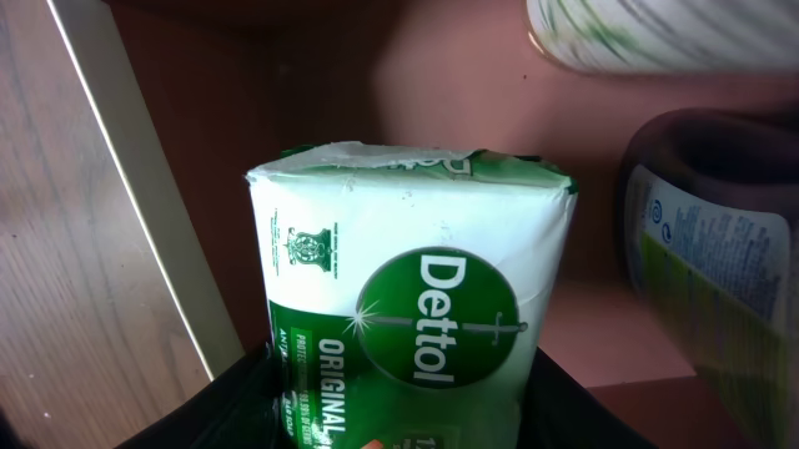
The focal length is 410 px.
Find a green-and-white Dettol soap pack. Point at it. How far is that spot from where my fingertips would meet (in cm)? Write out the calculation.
Where the fingertips would meet: pixel (394, 371), depth ≈ 9.5 cm
Green-and-white Dettol soap pack: pixel (412, 235), depth ≈ 6.3 cm
Ahead = object depth - fingertip depth = 6.3 - 9.5 = -3.2 cm
Right of the fingertips ≈ 0.3 cm
Down from the fingertips ≈ -3.3 cm
Straight-line distance = sqrt(ahead^2 + right^2 + down^2) = sqrt((-3.2)^2 + 0.3^2 + (-3.3)^2) = 4.6 cm
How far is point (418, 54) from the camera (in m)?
0.159
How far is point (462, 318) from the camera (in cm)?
6.7
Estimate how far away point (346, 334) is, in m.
0.070
